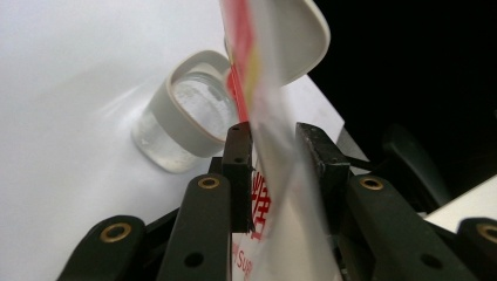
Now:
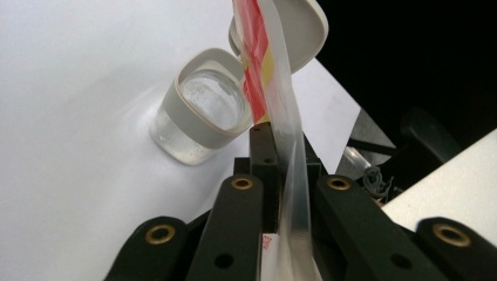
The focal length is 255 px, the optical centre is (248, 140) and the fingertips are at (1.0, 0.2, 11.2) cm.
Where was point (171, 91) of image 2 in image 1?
[161, 91]
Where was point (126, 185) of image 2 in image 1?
[101, 193]
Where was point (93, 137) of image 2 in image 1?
[66, 138]
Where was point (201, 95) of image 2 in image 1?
[189, 99]
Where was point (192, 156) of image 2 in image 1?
[178, 163]
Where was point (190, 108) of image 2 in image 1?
[180, 110]
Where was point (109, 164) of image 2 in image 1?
[83, 169]
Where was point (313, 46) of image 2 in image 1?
[311, 58]
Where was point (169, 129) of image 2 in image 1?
[154, 132]
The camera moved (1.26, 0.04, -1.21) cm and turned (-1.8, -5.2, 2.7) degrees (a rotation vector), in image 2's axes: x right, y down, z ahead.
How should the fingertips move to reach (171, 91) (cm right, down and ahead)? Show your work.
In image 1: (161, 91)
Lens distortion: small
Corrected for the turn = (161, 91) rotated by (1.8, 5.2, -2.7) degrees = (183, 88)
Parallax in x = 183 − 171 = 12 px
Pixels from centre = 183 − 248 = -65 px
Depth = (focal length × move right − pixels from centre × move ahead) ÷ parallax = (255 × 1.26 − (-65) × (-1.21)) ÷ 12 = (321.3 − 78.65) ÷ 12 = 242.65 ÷ 12 = 20.2 cm
Right of the camera = (x − centre x) × depth ÷ focal length = (171 − 248) × 20.2 ÷ 255 = -6.1 cm
Down from the camera = (y − centre y) × depth ÷ focal length = (91 − 140) × 20.2 ÷ 255 = -3.9 cm
Offset = (right, down, depth) − fingertips = (-6.1, -3.9, 20.2) − (1.0, 0.2, 11.2) = (-7.1, -4.1, 9.0) cm
Between the fingers? no
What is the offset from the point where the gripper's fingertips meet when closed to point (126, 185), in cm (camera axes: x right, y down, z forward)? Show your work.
In image 1: (101, 193)
Lens distortion: small
Corrected for the turn = (101, 193) rotated by (1.8, 5.2, -2.7) degrees = (133, 188)
Parallax in x = 133 − 126 = 7 px, too small to triangulate
Estimated depth ≈ 24.6 cm
Right of the camera = (x − centre x) × depth ÷ focal length = (126 − 248) × 24.6 ÷ 255 = -11.8 cm
Down from the camera = (y − centre y) × depth ÷ focal length = (185 − 140) × 24.6 ÷ 255 = 4.3 cm
Offset = (right, down, depth) − fingertips = (-11.8, 4.3, 24.6) − (1.0, 0.2, 11.2) = (-12.8, 4.1, 13.4) cm
Between the fingers? no
